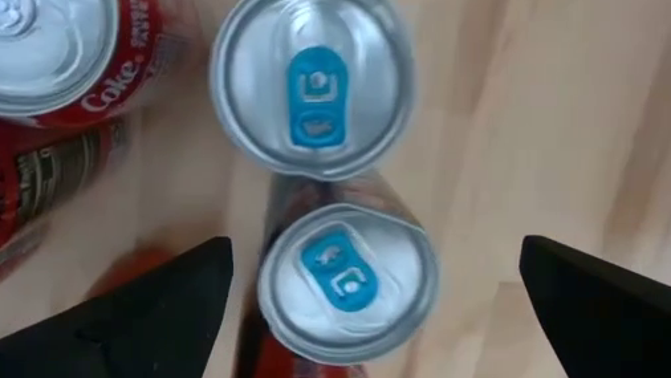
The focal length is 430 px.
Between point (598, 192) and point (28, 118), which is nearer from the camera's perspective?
point (28, 118)

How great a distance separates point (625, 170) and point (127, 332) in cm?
30.8

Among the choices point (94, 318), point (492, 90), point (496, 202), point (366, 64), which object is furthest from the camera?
point (496, 202)

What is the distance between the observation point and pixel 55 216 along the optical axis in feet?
0.787

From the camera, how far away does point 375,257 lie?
0.119m

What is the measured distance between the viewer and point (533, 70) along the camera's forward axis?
0.251 metres

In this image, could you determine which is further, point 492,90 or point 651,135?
point 651,135

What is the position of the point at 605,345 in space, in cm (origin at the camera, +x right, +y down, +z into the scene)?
(4.9, 2.9, 7.8)

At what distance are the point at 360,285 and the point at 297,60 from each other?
0.204 feet

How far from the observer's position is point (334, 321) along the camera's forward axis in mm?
123

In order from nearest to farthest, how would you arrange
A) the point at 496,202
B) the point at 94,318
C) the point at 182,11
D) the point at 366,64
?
the point at 94,318 < the point at 366,64 < the point at 182,11 < the point at 496,202

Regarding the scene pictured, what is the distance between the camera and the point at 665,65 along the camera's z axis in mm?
260

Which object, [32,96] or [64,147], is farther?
[64,147]

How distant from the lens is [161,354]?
7.4 cm

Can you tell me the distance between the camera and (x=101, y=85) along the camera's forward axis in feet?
0.379

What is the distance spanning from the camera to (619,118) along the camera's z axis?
0.266 meters

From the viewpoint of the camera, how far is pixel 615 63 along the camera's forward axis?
256mm

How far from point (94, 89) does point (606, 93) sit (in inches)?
10.86

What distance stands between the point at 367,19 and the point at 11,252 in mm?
206

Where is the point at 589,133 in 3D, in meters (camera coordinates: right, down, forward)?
(0.160, -0.035, 0.267)

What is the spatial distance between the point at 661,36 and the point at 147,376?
0.318 m

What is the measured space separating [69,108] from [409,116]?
9.1cm

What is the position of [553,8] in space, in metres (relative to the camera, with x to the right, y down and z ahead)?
(0.125, -0.104, 0.242)
